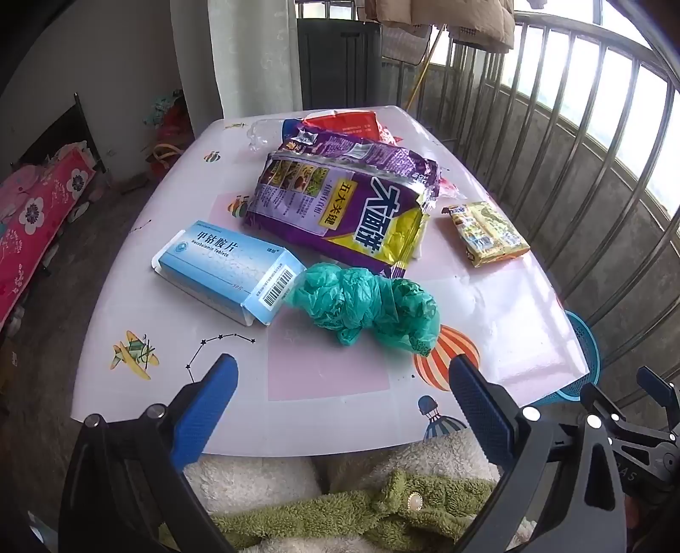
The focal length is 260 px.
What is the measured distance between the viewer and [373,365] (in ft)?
0.66

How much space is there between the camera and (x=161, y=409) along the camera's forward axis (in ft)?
0.20

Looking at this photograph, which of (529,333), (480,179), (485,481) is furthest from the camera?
(480,179)

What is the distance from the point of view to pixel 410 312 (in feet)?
0.59

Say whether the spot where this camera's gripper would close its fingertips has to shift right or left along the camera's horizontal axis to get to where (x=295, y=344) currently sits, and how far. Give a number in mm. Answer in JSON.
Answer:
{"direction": "left", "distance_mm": 37}

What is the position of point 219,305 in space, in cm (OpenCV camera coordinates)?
(-10.9, 1.7, 21.8)

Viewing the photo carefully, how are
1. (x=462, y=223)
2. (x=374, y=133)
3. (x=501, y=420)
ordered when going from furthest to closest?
1. (x=374, y=133)
2. (x=462, y=223)
3. (x=501, y=420)

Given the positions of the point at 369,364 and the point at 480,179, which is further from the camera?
the point at 480,179

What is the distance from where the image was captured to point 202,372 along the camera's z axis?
0.19m

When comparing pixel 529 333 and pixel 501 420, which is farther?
pixel 529 333

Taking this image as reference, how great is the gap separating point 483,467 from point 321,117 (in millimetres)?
461

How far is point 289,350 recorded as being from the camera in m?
0.21

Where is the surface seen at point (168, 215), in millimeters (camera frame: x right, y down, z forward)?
(-259, -106, 322)

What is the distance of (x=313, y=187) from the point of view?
0.25 metres

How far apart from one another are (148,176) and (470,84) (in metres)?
2.16

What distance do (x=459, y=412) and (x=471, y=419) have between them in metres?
0.11

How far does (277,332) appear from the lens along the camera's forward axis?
0.22 metres

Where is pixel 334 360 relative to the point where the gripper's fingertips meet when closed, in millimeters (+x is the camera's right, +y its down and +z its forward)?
(-4, 24, 74)

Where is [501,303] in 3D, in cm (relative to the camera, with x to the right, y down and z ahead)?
(16.5, 1.7, 23.1)

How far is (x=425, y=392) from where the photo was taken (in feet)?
0.61

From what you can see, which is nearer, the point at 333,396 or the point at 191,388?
the point at 191,388

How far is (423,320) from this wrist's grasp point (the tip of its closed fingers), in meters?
0.08

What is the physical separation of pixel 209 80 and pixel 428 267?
2.902 ft

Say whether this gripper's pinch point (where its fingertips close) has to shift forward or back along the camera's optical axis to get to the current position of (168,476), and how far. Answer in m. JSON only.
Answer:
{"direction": "back", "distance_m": 0.092}

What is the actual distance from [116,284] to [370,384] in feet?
1.07

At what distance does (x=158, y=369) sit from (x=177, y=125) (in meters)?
1.34

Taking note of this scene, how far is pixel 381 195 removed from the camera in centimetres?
23.6
